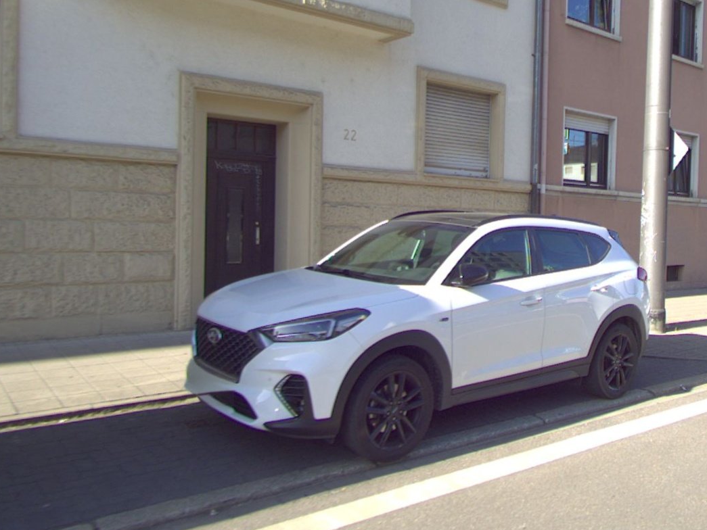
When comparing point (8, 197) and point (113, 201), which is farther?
point (113, 201)

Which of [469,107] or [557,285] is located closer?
[557,285]

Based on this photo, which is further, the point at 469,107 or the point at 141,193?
the point at 469,107

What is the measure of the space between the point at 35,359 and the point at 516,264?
4.60m

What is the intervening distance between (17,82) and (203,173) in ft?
7.21

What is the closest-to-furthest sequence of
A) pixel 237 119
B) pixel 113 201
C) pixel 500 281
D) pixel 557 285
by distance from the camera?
pixel 500 281
pixel 557 285
pixel 113 201
pixel 237 119

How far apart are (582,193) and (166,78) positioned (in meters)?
8.01

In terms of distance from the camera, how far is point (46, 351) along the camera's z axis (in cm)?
716

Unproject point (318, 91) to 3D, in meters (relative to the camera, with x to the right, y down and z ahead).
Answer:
(-0.45, -2.32, 9.34)

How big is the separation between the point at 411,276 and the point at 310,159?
16.0ft

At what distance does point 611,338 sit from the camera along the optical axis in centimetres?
654

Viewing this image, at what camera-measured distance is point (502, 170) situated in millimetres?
11301

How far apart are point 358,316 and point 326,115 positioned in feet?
18.5

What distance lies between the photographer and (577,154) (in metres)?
13.2

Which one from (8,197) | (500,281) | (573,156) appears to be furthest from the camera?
(573,156)

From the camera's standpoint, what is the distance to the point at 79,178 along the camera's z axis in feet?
25.9

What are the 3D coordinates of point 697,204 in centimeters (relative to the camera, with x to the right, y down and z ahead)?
(814, -137, 1495)

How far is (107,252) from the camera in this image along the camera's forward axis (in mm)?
8104

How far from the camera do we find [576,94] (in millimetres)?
12371

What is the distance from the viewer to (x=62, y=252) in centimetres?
787

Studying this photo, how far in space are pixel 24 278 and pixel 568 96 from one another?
941 cm

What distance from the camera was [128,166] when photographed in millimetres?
8143

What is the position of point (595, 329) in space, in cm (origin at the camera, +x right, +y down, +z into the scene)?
(215, 56, 576)
